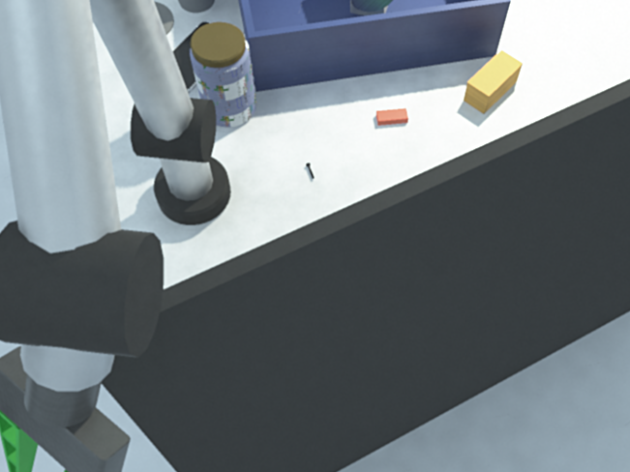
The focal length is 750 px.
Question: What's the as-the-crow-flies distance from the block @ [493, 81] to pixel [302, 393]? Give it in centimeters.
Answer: 55.2

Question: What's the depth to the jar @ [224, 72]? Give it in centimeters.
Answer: 104.3

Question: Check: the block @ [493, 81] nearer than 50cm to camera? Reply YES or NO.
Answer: NO

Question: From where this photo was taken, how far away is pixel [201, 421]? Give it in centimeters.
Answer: 97.0

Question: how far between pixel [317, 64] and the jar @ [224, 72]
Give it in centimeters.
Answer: 18.0

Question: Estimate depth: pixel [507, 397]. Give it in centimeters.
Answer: 177.0

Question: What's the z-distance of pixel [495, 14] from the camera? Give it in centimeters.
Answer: 113.6

